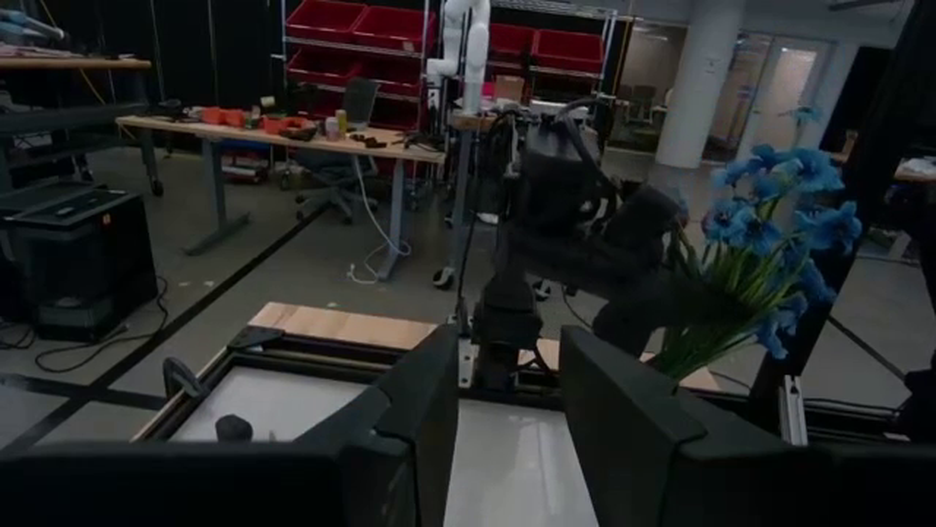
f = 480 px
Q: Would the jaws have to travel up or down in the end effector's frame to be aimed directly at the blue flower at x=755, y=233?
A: down
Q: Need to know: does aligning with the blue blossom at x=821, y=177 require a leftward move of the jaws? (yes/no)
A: No
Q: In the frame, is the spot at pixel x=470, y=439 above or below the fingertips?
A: Below
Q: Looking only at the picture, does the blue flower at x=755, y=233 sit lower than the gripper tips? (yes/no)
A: No
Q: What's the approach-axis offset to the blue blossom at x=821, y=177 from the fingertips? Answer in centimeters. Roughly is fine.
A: 24
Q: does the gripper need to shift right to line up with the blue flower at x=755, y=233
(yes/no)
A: Yes
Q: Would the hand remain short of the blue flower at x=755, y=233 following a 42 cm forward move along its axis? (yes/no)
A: No
